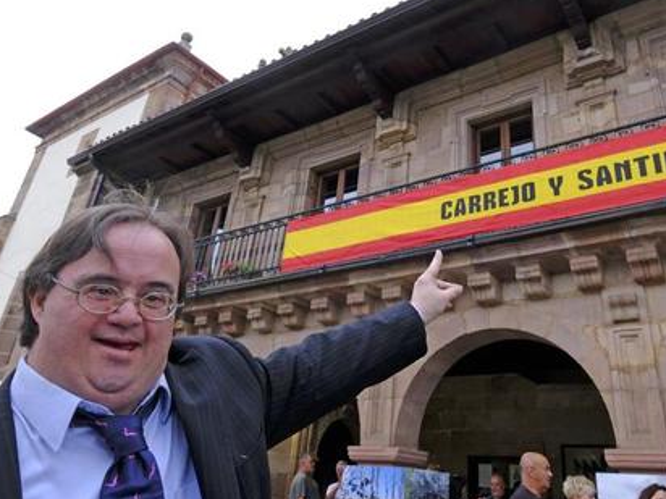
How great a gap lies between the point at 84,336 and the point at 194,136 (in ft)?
34.9

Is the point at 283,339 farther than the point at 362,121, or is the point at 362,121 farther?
the point at 362,121

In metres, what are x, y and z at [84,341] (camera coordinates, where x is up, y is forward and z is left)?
(-0.20, 1.26, 0.55)

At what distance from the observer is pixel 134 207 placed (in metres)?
1.46

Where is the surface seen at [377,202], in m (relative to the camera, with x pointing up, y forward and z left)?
(0.65, 7.36, -0.61)

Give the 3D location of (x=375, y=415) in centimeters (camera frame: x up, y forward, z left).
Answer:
(-197, 669, -52)

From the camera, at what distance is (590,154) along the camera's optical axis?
5.93 m

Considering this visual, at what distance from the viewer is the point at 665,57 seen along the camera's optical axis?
701 cm

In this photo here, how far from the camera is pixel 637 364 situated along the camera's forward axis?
17.4 feet

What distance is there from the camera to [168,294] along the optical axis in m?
1.36

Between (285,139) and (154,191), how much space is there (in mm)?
3780

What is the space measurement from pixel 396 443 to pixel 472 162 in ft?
14.0

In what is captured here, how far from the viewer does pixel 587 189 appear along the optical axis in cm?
579

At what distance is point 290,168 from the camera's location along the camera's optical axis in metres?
10.5

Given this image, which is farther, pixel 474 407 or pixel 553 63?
pixel 474 407

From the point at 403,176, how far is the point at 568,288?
3.54 m

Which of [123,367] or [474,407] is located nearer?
[123,367]

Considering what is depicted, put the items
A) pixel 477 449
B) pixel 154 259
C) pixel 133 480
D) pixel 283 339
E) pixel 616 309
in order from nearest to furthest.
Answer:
pixel 133 480 < pixel 154 259 < pixel 616 309 < pixel 283 339 < pixel 477 449

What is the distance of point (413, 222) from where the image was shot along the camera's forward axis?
22.8ft

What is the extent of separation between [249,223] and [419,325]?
8.69m

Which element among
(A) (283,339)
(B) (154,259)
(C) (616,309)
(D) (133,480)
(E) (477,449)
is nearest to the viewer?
(D) (133,480)

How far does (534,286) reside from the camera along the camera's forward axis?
19.5 ft

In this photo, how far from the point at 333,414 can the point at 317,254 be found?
3615 millimetres
